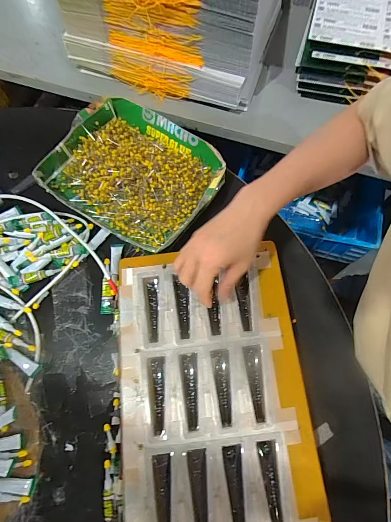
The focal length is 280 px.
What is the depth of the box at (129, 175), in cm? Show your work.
Edge pixels: (73, 119), (209, 202)
Real span ≈ 26.5 cm
Span in the image = √((209 − 73)² + (202 − 119)²) = 159 px
Distance = focal length × real span / span in the image = 280 × 26.5 / 159 = 46.7 cm
